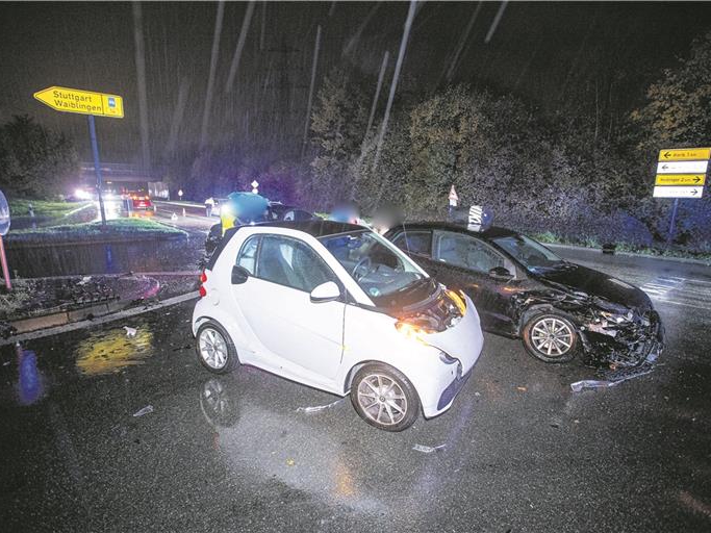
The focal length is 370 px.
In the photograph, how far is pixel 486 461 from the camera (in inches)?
121

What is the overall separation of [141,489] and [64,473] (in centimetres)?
73

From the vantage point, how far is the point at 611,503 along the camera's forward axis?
2647 millimetres

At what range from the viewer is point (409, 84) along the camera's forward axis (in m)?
31.1

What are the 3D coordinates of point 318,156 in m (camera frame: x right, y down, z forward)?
(-3.48, -10.31, 34.90)

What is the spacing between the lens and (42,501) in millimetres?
2717

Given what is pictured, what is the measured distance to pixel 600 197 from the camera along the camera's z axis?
1628cm

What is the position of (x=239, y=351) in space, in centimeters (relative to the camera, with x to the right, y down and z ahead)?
(-131, 96, 424)

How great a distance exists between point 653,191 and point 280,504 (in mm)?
18156

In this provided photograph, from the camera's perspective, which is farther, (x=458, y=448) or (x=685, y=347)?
(x=685, y=347)

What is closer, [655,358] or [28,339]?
[655,358]

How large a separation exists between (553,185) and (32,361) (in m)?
19.0

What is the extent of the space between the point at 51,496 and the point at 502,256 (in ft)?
17.3

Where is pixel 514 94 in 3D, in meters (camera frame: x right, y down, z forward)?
(9.00, -9.72, 20.82)

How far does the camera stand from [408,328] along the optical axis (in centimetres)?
331

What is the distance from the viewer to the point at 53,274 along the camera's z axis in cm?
924

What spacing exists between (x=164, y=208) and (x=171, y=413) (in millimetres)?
42543

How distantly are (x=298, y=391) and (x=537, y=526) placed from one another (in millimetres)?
2557

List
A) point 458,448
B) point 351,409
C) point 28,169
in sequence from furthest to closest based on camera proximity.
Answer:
point 28,169, point 351,409, point 458,448

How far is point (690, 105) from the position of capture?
14.3 m

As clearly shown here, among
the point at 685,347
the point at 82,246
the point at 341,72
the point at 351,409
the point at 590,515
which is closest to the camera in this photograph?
the point at 590,515

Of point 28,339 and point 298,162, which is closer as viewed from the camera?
point 28,339

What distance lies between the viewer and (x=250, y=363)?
13.8 feet
